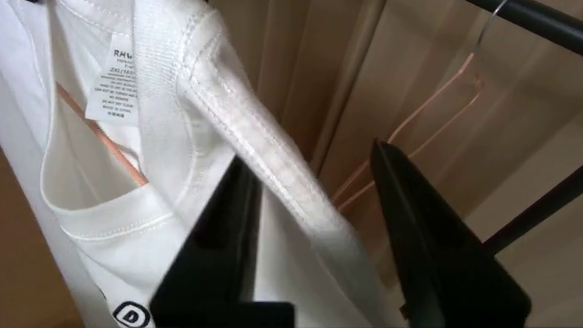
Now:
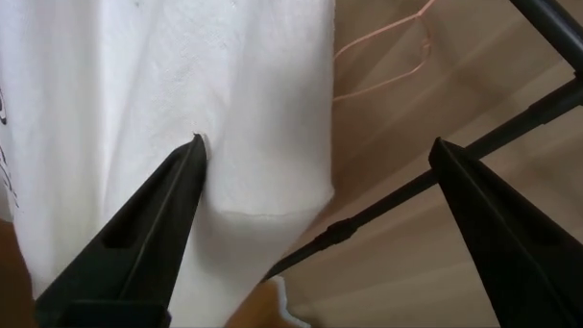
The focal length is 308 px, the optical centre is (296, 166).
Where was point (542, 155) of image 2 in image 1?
out of view
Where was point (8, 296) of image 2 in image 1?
out of view
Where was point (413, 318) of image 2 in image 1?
out of view
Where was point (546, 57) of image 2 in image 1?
out of view
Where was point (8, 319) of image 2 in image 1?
out of view
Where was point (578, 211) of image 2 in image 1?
out of view
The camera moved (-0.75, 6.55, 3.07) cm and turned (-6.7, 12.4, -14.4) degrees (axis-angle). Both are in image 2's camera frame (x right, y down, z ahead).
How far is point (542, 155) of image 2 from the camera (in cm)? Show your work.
In image 1: out of view, so can't triangulate
Depth by eye ≈ 53.6 cm
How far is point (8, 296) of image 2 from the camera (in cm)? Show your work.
In image 1: out of view, so can't triangulate
Depth by eye ≈ 83.9 cm
